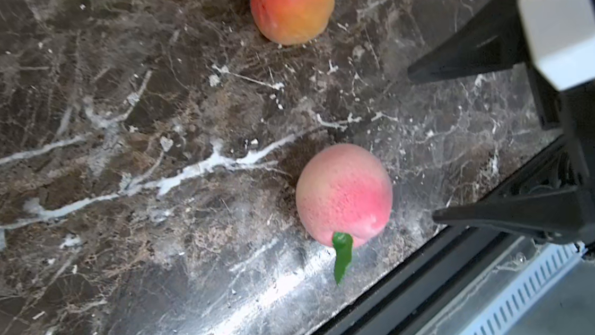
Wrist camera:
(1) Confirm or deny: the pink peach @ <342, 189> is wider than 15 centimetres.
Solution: Nope.
